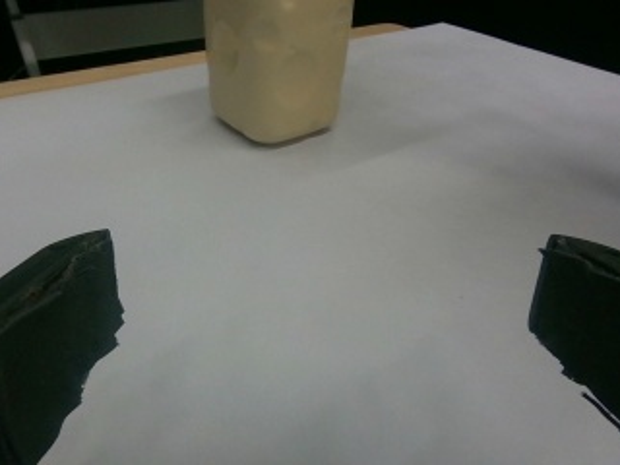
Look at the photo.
The image puts point column 20, row 33 at a depth of 1.321 meters.
The distance separating the cup at column 279, row 62 and point column 20, row 33 is roughly 1.512 meters.
As far as I can tell, point column 231, row 169 is 0.284 meters from the camera.
From the lens, the cup at column 279, row 62 is about 0.267 meters away.
The camera is separated from point column 26, row 307 by 0.060 meters.
From the viewpoint of this photo, point column 134, row 150 is 0.292 meters away.
Between point column 152, row 43 and point column 154, row 198, the more distant from the lens is point column 152, row 43.
Point column 121, row 402 appears at a camera distance of 0.153 meters.
